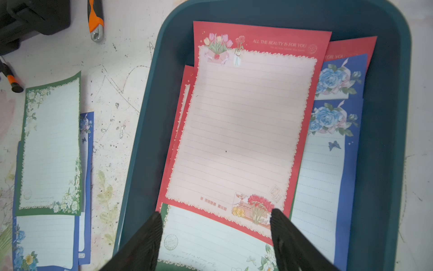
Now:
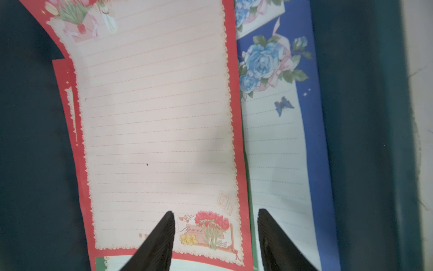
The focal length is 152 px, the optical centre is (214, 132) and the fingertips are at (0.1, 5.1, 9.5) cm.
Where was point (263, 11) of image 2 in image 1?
[335, 92]
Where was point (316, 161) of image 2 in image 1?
[347, 183]
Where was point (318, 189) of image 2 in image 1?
[344, 200]
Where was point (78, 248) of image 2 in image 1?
[152, 193]
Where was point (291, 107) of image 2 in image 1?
[339, 148]
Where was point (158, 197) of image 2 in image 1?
[226, 175]
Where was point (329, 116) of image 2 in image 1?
[361, 159]
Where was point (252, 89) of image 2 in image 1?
[315, 130]
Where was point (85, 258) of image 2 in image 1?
[154, 201]
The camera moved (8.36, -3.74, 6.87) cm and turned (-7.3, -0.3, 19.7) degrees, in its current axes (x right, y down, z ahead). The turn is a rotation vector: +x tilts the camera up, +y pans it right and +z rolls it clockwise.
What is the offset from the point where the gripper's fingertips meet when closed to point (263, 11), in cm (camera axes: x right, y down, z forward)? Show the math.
Match in image 1: (335, 92)
Lens distortion: small
Without the rotation = (335, 92) rotated by (7.3, 0.3, -19.7) degrees = (318, 29)
Shift in x = 318 - 263 = 55 px
Pixels from centre = 318 - 214 = 104 px
Depth = (focal length * move right - pixels from centre * move ahead) / shift = (152 * 8.36 - 104 * 6.87) / 55 = (1270.72 - 714.48) / 55 = 556.24 / 55 = 10.1 cm
Right of the camera ~ 3.3 cm
Down from the camera ~ -7.5 cm
Offset = (right, down, depth) - fingertips = (3.3, -7.5, 10.1) - (0.1, 5.1, 9.5) = (3.2, -12.6, 0.6) cm
Between the fingers? no
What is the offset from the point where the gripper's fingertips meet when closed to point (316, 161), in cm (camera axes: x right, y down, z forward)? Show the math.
Match in image 1: (347, 183)
Lens distortion: small, but non-square pixels can throw off triangulation
Depth ~ 9.3 cm
Right of the camera = (x - centre x) * depth / focal length = (316 - 214) * 9.3 / 152 = 6.2 cm
Down from the camera = (y - centre y) * depth / focal length = (161 - 132) * 9.3 / 152 = 1.8 cm
Offset = (right, down, depth) - fingertips = (6.2, 1.8, 9.3) - (0.1, 5.1, 9.5) = (6.1, -3.3, -0.2) cm
Between the fingers? no
